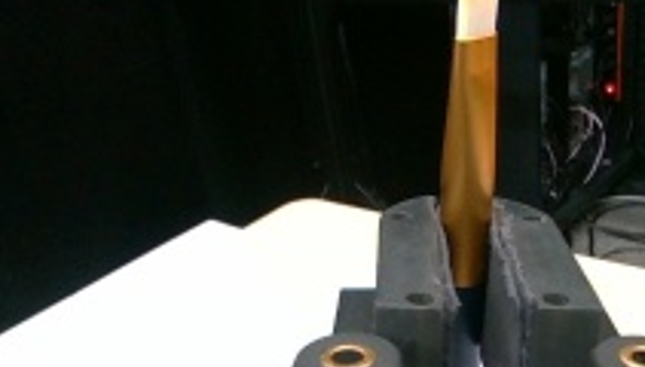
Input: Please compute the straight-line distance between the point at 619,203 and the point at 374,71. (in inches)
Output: 37.1 inches
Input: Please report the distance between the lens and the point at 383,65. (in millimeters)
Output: 1416 millimeters
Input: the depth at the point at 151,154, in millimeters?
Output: 1383 millimeters
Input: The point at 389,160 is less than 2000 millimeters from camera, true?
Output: yes
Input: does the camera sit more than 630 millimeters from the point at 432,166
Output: yes
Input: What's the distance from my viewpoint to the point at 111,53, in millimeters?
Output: 1301 millimeters
